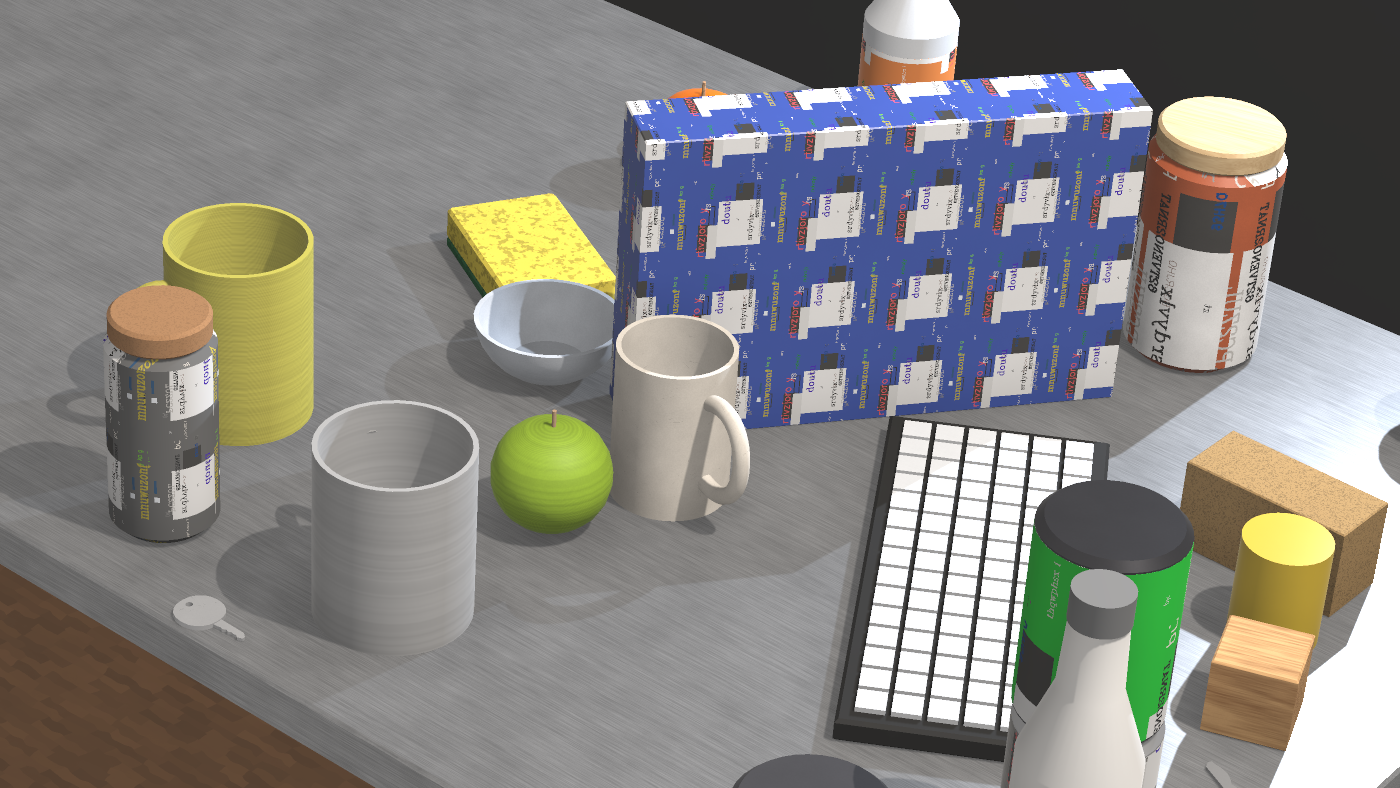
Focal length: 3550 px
the box at pixel <891, 239> distance from lens (m):
2.04
viewer distance to the surface at <188, 661> (m):
1.90
range the jar at pixel <162, 413> to the sponge at pixel <524, 244> (m):
0.36
